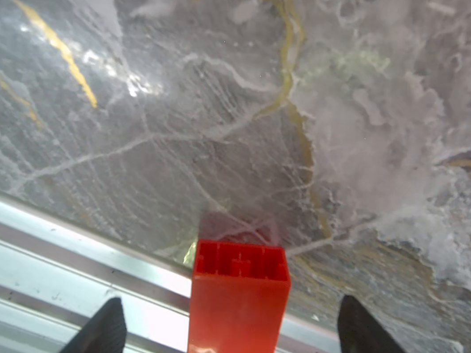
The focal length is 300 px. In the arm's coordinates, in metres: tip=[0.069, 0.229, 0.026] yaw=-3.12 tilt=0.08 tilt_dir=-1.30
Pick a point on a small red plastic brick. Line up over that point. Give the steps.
Small red plastic brick: at (237, 275)
Spot straight below the gripper: (228, 305)
Error right in the picture ≈ 0.002 m
Error up in the picture ≈ 0.008 m
Picture right, in the arm's axes = (cos(yaw), sin(yaw)) = (cos(-3.12), sin(-3.12)) = (-1.000, -0.022)
Picture up, in the arm's axes = (-sin(yaw), cos(yaw)) = (0.022, -1.000)
Move = error right · picture right + error up · picture up = 0.002 · (-1.000, -0.022) + 0.008 · (0.022, -1.000) = (-0.002, -0.008) m
Target = tip + move = (0.069, 0.229) + (-0.002, -0.008) = (0.067, 0.221) m
Distance to move = √((-0.002)² + (-0.008)²) = 0.008 m
Lined up before the move (within 0.02 m)? 0.008 < 0.02, so yes
